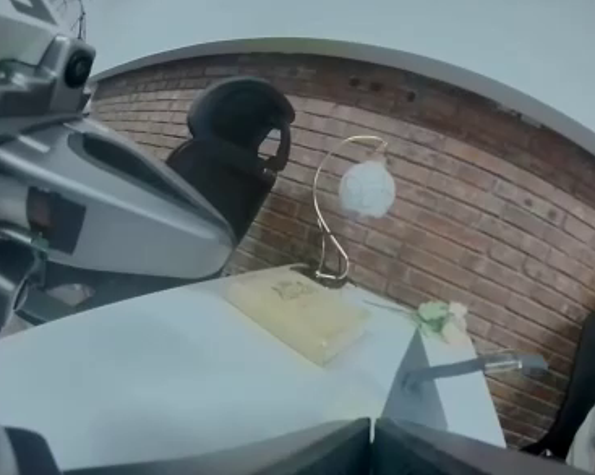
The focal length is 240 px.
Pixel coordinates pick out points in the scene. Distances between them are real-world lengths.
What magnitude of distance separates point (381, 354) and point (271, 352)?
0.651 ft

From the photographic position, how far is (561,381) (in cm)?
39.1

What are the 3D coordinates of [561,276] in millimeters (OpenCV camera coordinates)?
(760, 69, 440)

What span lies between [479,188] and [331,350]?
62.2 centimetres

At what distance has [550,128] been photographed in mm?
472

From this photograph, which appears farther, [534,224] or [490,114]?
[490,114]

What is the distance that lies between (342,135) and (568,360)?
1.07m

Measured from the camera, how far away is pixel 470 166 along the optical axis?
1.956 ft

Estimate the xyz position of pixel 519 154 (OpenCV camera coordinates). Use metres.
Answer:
(0.607, -0.286, 0.523)

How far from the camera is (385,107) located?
0.72m

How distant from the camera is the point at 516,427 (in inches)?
17.80

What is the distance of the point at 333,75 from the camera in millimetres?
808

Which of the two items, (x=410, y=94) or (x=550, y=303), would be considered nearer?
(x=550, y=303)

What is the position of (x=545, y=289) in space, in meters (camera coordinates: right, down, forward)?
(0.717, 0.115, 0.465)

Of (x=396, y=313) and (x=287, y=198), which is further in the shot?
(x=287, y=198)

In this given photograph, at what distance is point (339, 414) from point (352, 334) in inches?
6.09

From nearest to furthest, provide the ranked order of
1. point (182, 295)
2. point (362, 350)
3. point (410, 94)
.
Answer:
1. point (362, 350)
2. point (182, 295)
3. point (410, 94)

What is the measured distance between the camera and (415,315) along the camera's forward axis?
57.7 centimetres

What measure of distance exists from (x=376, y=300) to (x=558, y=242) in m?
0.59

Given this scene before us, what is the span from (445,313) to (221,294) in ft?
1.68

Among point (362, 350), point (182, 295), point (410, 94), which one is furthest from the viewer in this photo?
point (410, 94)

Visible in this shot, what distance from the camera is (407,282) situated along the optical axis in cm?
67.7

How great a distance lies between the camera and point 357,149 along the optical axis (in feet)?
2.50
